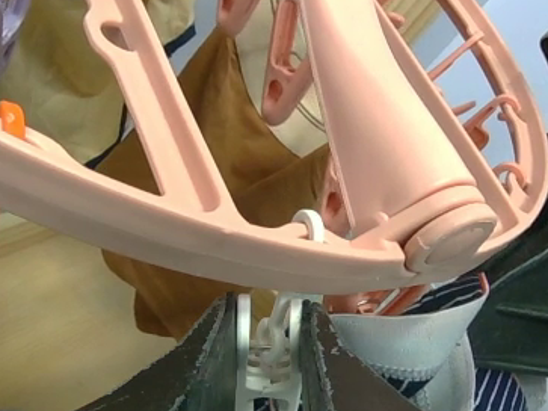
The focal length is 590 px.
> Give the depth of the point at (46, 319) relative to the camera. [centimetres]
52.8 centimetres
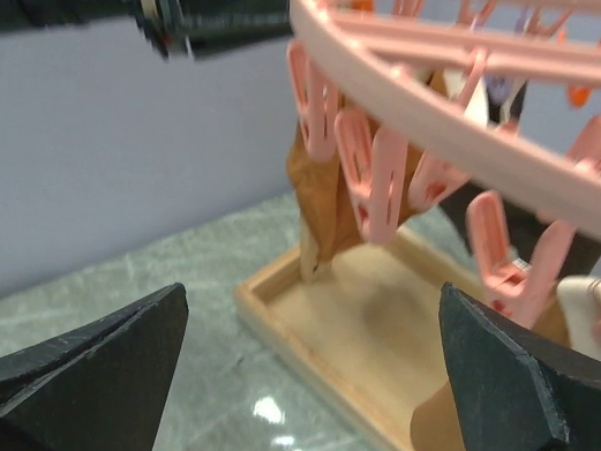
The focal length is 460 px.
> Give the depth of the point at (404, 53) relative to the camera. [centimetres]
17.1 centimetres
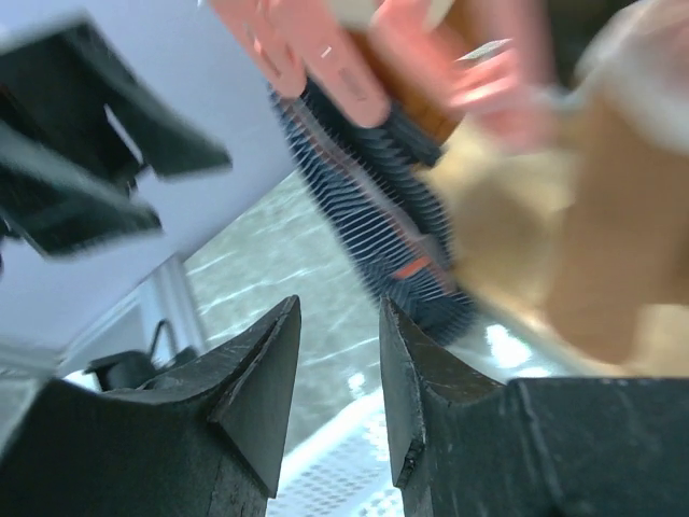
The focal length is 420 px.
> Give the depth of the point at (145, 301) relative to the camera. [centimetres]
71.4 centimetres
